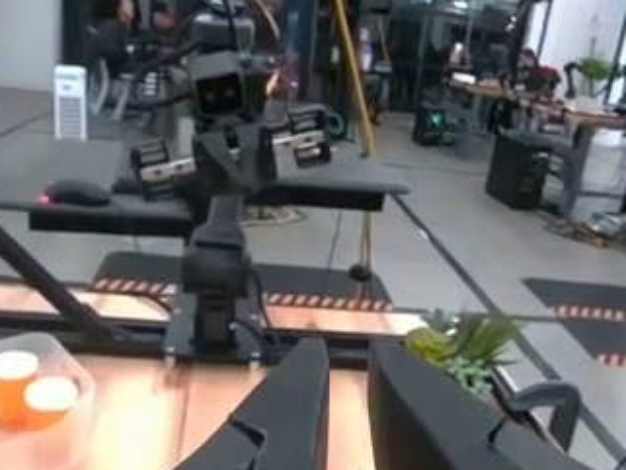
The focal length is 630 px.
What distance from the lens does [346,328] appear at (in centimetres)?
90.2

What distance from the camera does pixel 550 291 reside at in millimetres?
3613

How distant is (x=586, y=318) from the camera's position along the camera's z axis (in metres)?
3.308

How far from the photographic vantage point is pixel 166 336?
802mm

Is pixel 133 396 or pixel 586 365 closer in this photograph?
pixel 133 396

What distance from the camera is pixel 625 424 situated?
7.829ft

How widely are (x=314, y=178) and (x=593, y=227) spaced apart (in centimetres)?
415.8

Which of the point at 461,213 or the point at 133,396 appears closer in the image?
the point at 133,396

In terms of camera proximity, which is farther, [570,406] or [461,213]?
[461,213]

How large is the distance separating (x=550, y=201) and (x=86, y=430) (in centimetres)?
520.5

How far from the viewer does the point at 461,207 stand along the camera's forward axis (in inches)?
203.41

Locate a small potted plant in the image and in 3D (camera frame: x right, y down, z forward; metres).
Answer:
[465,350], at (0.182, 0.139, 0.756)

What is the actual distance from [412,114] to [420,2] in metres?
1.012

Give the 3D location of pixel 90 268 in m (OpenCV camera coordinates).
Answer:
(-1.037, 0.156, 2.875)

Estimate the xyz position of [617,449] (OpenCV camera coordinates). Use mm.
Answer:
(1077, 763, 2217)

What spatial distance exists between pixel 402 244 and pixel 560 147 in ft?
6.414

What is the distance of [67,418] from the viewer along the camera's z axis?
56.0 cm

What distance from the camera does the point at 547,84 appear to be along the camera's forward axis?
5.518 metres
